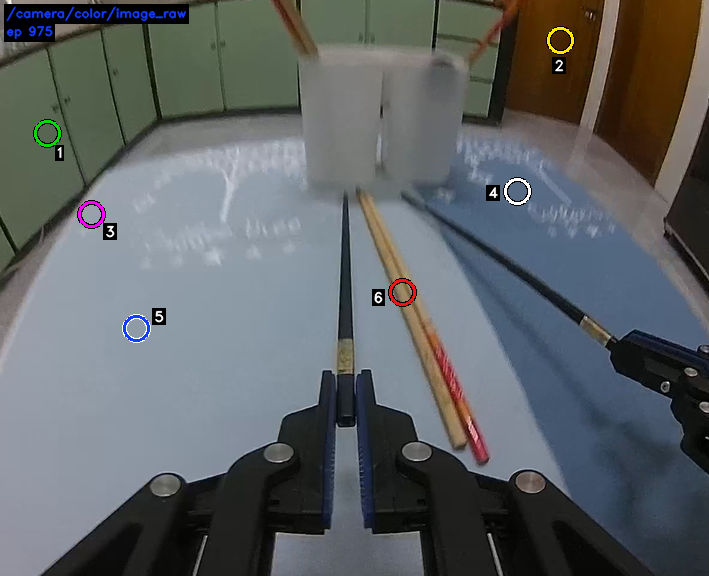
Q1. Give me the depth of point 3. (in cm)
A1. 30.4

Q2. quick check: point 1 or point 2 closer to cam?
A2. point 1

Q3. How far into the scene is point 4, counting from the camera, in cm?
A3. 34.9

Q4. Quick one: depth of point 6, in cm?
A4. 23.3

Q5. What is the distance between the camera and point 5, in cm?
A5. 20.8

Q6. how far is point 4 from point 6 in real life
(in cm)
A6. 20.9

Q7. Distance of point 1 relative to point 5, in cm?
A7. 149.4

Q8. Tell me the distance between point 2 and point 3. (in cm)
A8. 297.8

